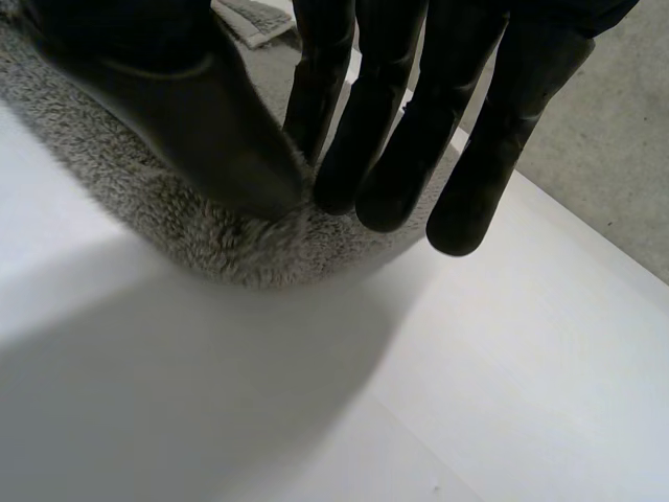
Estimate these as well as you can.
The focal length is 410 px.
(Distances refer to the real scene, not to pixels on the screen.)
Q: distance between the spot at pixel x=596, y=199 and the spot at pixel x=631, y=279? No need to be exact.

14 centimetres

Give the depth of the spot at pixel x=617, y=267 relative to the camera. No need to be exact.

46 centimetres

Which is nearest the camera out of the spot at pixel x=631, y=279 and the spot at pixel x=582, y=75?

The spot at pixel x=631, y=279

The spot at pixel x=529, y=184 — depth? No need to be exact.

55 centimetres

What's the 3D distance the spot at pixel x=617, y=267 to the spot at pixel x=582, y=75? No need to be exact.

25 centimetres

Depth to the spot at pixel x=548, y=133, please. No need to be exact.

56 centimetres

